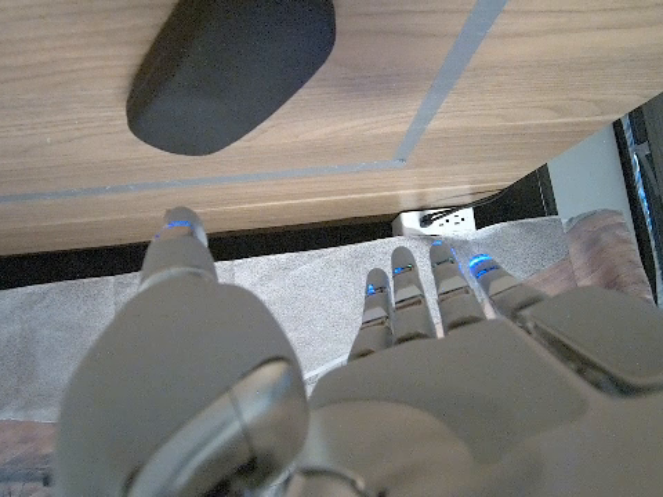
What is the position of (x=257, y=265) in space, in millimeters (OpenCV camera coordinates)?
(-132, 29, 544)

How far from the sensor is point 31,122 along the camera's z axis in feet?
0.754

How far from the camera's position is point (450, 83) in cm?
24.4

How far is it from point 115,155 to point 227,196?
14.2 centimetres

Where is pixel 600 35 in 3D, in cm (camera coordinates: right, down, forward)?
(18.1, -13.1, 21.5)

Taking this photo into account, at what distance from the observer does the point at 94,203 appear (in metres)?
0.387

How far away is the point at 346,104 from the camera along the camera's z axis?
254 mm

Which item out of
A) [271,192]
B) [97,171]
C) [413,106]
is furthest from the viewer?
[271,192]

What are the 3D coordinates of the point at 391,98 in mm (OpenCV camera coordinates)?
(49, -111, 254)

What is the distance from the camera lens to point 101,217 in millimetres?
437

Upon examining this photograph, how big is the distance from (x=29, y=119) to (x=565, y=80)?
416 millimetres

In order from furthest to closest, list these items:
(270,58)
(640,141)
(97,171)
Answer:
(640,141), (97,171), (270,58)

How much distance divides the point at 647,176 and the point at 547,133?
5.495 ft

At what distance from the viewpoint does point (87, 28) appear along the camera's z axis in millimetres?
167

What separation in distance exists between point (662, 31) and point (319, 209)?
39.2cm

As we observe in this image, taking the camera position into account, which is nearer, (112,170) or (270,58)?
(270,58)

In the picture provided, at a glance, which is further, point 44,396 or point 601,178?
point 601,178

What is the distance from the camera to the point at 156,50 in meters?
0.172

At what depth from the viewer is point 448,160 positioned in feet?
1.262

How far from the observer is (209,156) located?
1.014ft

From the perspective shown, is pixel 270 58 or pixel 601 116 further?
pixel 601 116

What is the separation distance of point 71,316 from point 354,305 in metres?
0.494

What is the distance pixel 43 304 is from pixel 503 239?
0.839 m
